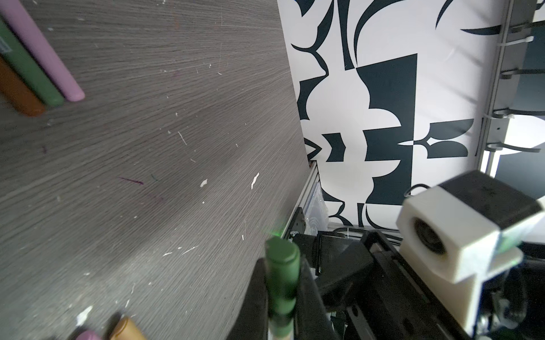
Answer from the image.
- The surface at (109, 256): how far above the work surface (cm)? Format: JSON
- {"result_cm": 0.0}
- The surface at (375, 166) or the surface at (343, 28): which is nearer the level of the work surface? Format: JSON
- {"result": "surface at (343, 28)"}
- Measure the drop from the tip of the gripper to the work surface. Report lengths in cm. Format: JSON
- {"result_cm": 14.8}
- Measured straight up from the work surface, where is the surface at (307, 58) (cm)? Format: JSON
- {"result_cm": 3.2}
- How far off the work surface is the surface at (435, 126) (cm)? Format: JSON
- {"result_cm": 33.4}
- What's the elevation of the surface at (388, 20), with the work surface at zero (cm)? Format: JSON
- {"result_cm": 23.1}
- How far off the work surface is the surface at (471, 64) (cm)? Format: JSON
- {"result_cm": 39.0}
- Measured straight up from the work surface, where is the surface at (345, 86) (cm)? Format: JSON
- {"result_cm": 12.6}
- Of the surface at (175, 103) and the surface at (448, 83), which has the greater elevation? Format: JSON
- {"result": "surface at (448, 83)"}
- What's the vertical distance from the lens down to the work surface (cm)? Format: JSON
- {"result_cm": 19.3}
